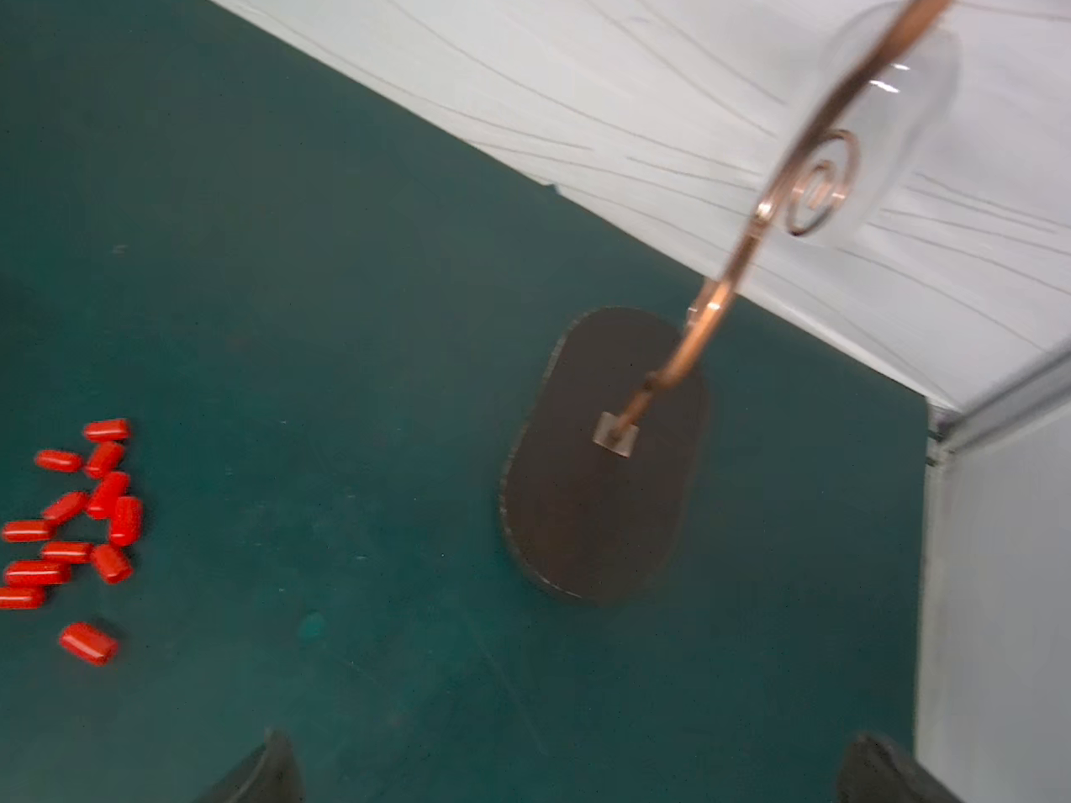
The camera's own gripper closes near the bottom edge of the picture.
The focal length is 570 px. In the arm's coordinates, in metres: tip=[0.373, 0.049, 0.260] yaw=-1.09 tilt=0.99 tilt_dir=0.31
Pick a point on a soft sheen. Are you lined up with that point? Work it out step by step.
Soft sheen: pixel (66, 553)
Spot straight below the gripper: (441, 787)
Offset right in the picture ≈ -0.214 m
Offset up in the picture ≈ 0.100 m
Picture right, in the arm's axes = (cos(yaw), sin(yaw)) = (cos(-1.09), sin(-1.09)) = (0.462, -0.887)
Picture up, in the arm's axes = (-sin(yaw), cos(yaw)) = (0.887, 0.462)
Move = offset right × picture right + offset up × picture up = -0.214 × (0.462, -0.887) + 0.100 × (0.887, 0.462) = (-0.010, 0.236) m
Target = tip + move = (0.373, 0.049) + (-0.010, 0.236) = (0.363, 0.285) m
Length of the move = √((-0.010)² + 0.236²) = 0.236 m
Lined up (within 0.02 m)? 0.236 ≥ 0.02, so no
